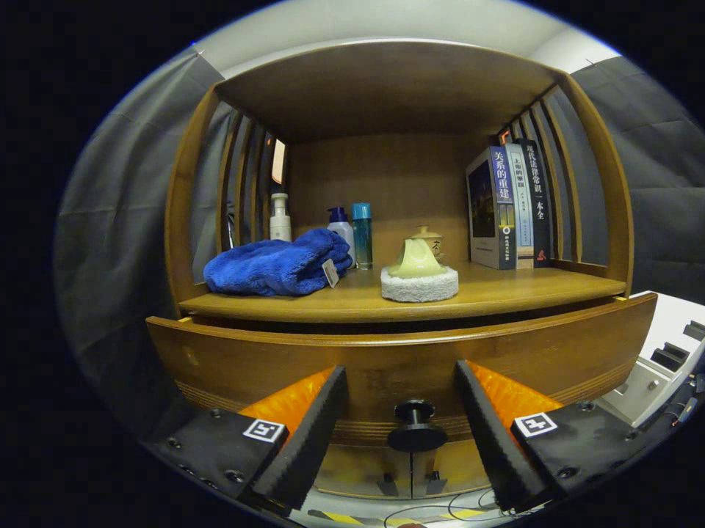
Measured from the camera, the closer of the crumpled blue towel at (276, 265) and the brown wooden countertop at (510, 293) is the brown wooden countertop.
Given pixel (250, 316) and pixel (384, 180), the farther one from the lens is pixel (384, 180).
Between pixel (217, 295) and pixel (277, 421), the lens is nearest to pixel (277, 421).
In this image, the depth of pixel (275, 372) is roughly 15 cm.
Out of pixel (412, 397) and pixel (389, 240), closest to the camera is pixel (412, 397).
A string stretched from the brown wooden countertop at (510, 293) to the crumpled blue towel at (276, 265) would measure 24 cm.
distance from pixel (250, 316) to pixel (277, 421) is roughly 16 cm
